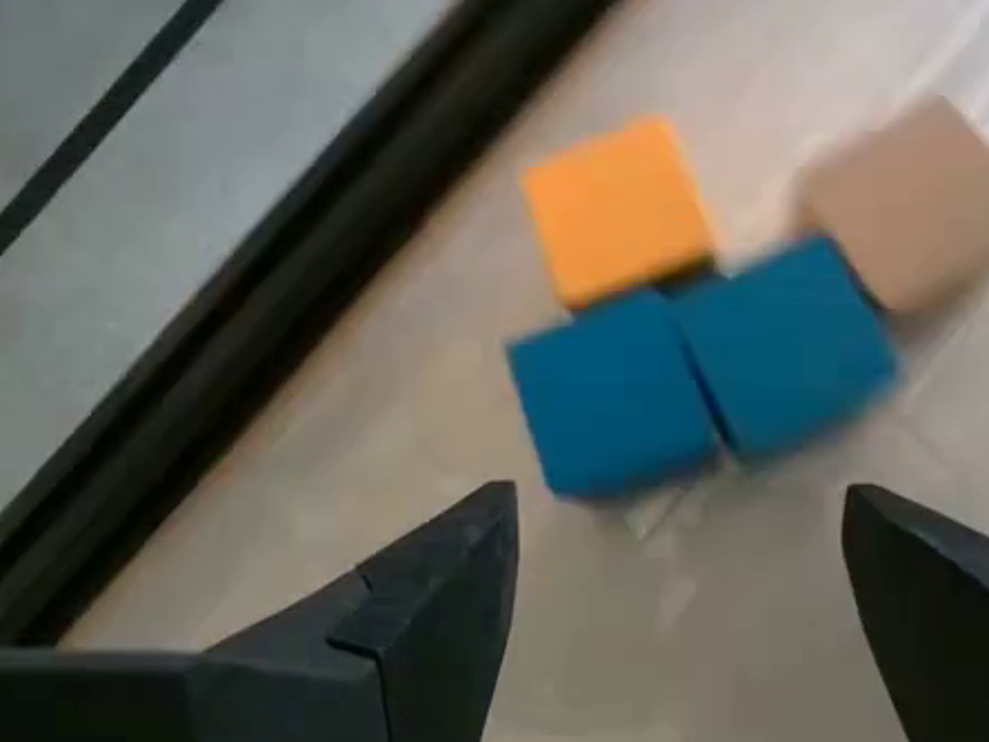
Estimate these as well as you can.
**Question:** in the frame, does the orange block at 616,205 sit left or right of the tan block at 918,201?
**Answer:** Left.

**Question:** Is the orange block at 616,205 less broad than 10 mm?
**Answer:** No.

